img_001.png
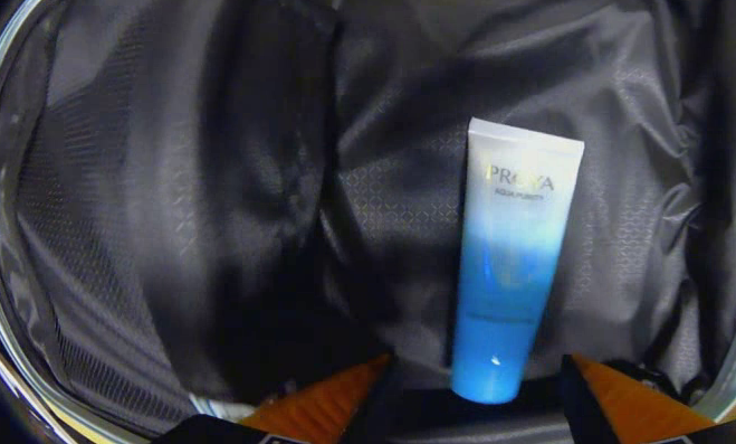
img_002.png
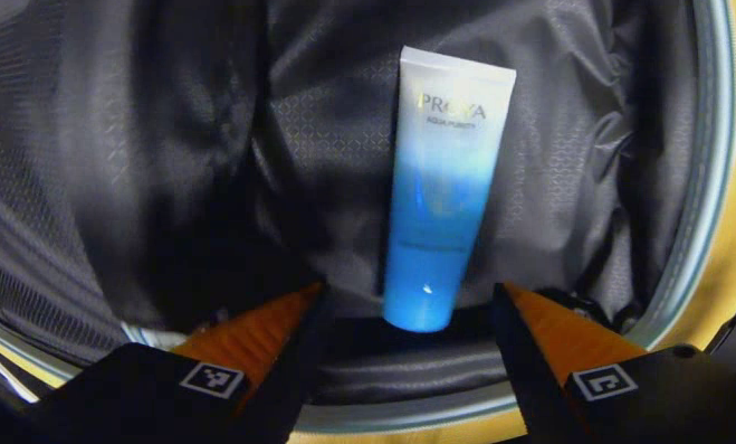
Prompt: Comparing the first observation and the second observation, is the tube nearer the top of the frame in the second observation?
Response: yes

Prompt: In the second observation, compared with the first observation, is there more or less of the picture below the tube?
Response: more

